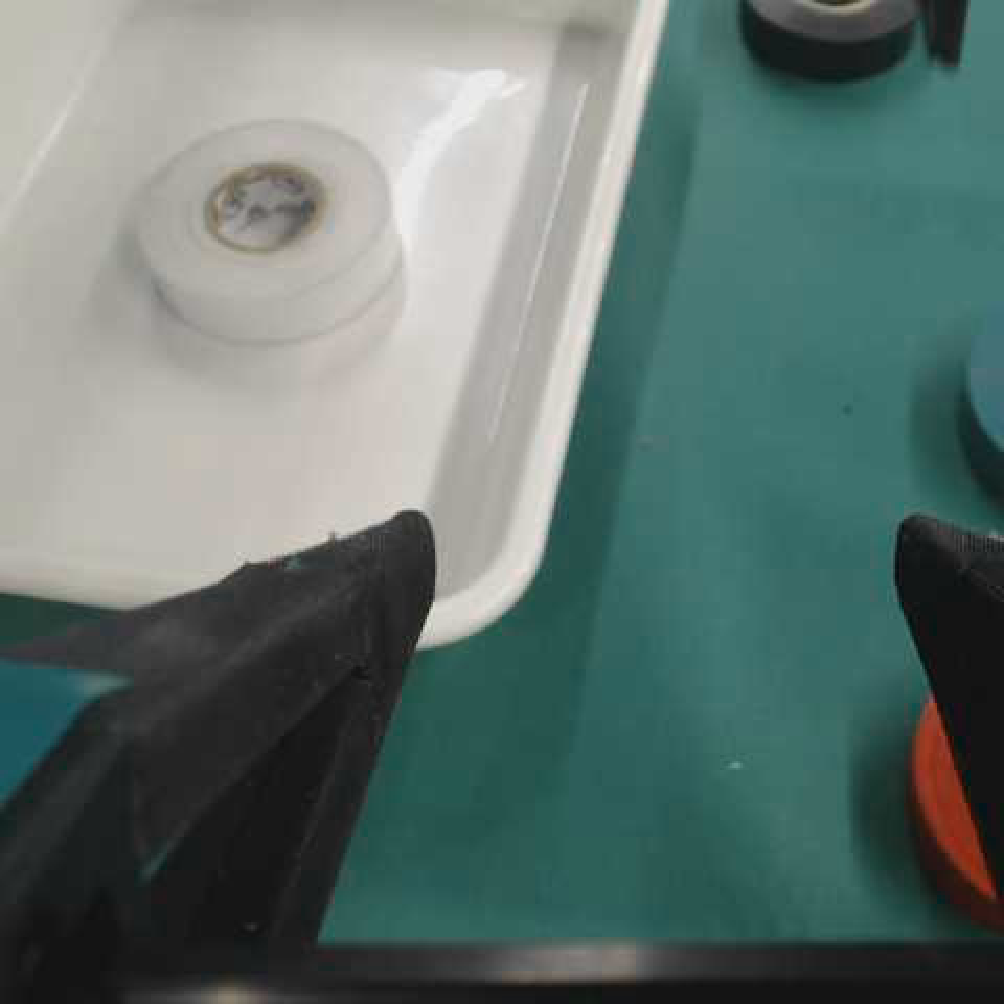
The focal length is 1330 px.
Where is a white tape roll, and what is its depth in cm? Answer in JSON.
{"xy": [266, 224], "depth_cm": 41.1}
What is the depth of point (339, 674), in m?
0.132
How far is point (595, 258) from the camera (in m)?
0.376
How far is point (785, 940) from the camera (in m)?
0.319
